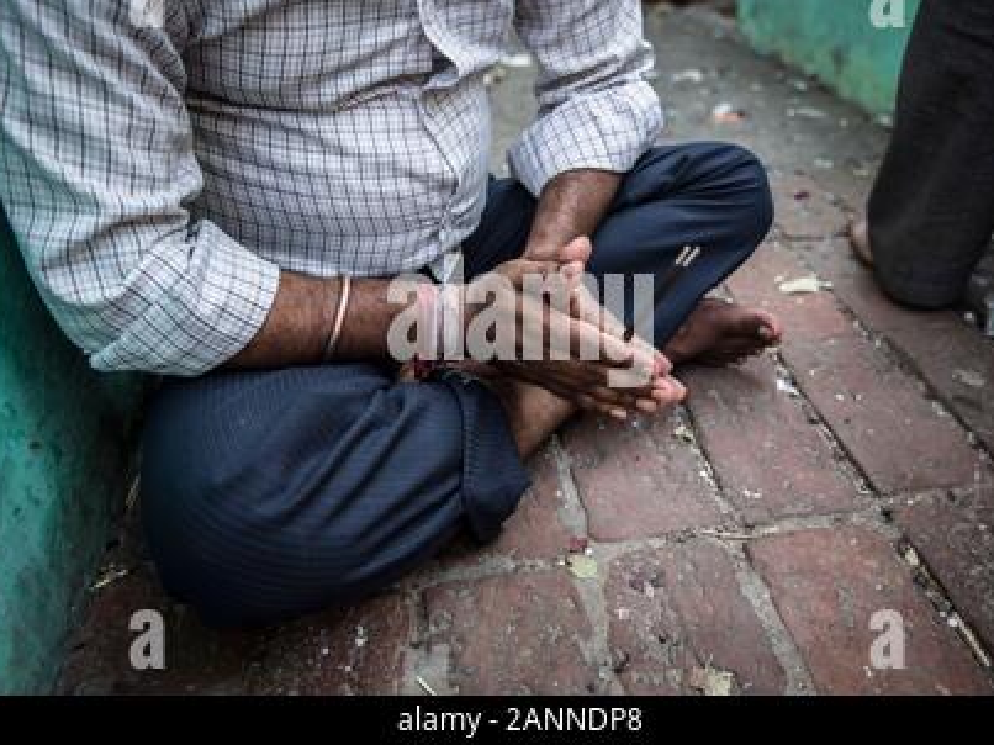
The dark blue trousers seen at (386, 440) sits 111.6 cm from the camera.
